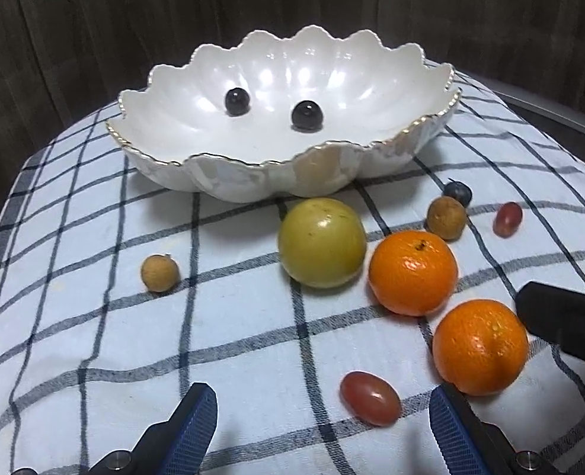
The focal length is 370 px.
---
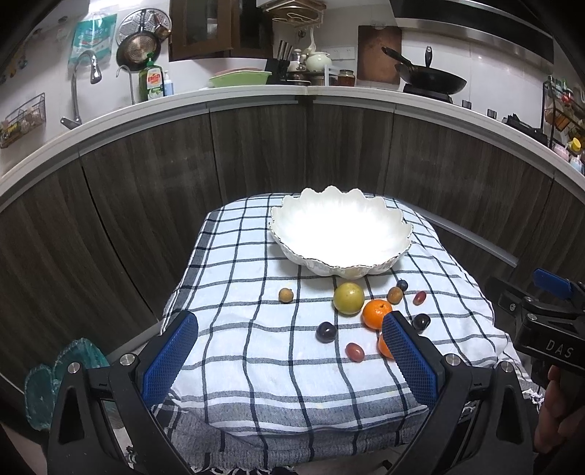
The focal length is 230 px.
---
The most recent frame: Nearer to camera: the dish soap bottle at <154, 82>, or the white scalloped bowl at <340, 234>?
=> the white scalloped bowl
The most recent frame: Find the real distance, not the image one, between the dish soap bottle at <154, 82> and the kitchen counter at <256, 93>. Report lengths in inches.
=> 20.6 inches
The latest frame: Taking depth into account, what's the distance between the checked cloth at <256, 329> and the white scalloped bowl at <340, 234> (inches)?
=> 11.3 inches
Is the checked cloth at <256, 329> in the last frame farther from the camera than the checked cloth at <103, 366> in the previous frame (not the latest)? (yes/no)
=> yes
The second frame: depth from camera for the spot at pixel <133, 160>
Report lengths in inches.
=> 17.9 inches
